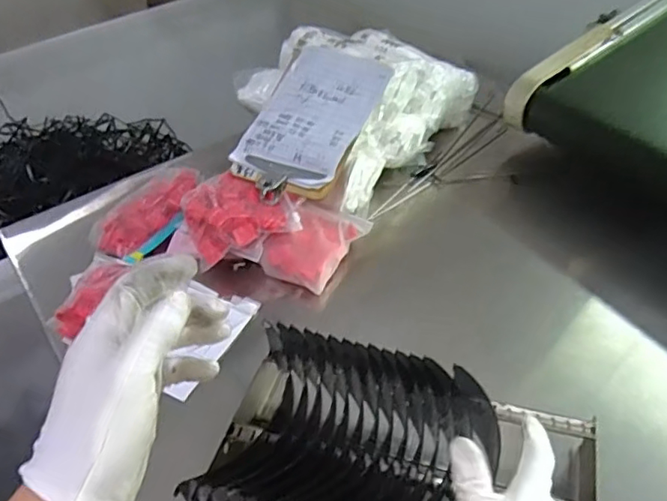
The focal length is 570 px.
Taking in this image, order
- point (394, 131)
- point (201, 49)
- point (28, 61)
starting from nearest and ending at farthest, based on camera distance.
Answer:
point (394, 131)
point (28, 61)
point (201, 49)

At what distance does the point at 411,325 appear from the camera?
0.68 metres

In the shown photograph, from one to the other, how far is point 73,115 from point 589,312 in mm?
1319

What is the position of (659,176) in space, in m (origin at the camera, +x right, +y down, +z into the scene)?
(0.400, -0.090, 0.699)

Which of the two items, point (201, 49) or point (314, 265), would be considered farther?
point (201, 49)

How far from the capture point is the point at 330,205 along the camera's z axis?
0.76 m

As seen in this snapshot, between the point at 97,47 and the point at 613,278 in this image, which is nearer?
the point at 613,278

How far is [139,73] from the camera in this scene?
5.309 feet

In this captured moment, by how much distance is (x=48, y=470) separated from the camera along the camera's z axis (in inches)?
11.20

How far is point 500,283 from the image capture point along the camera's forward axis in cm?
71.2

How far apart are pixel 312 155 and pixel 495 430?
1.363 feet

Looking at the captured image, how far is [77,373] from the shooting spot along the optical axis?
0.30 meters

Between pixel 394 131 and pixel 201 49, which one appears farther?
pixel 201 49

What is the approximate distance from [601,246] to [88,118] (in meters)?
1.28

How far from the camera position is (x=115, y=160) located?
140.2cm

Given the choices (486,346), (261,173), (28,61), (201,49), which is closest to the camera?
(486,346)

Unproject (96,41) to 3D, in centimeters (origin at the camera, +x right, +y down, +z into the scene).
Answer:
(-63.8, -56.2, 153.5)

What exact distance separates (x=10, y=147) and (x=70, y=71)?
0.28 metres

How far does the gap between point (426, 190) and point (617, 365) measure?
0.36 metres

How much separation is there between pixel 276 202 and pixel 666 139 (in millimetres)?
488

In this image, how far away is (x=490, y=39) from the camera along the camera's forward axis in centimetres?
178.9

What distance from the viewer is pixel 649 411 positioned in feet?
1.84

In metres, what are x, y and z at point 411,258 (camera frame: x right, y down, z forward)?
(0.104, 0.011, 0.762)
